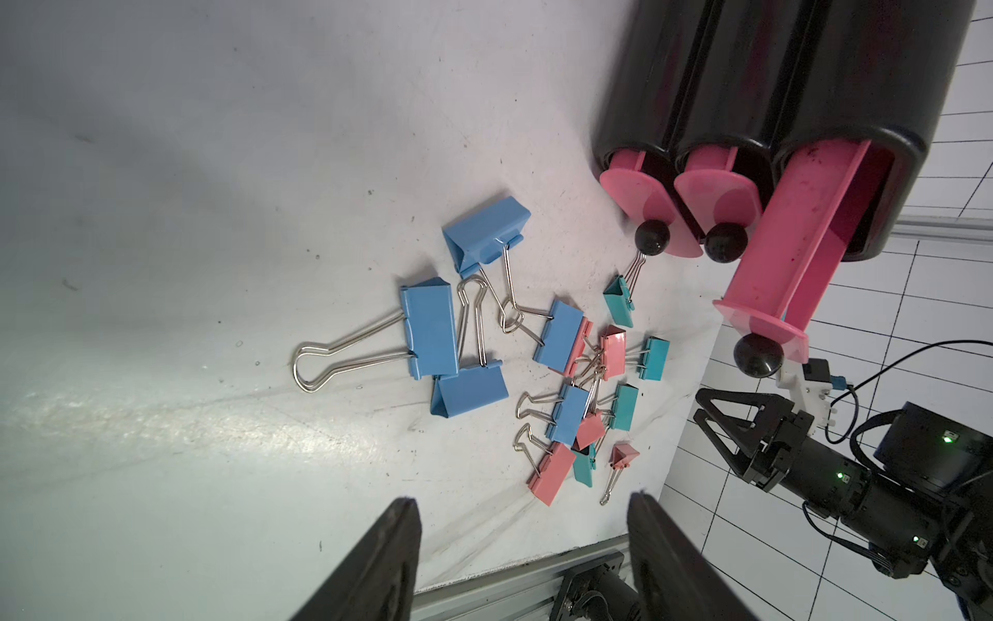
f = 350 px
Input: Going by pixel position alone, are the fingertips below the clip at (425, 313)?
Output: yes
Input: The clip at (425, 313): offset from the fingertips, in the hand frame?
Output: left: 1.8 in / up: 0.1 in / forward: 4.1 in
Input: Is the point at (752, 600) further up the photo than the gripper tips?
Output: no
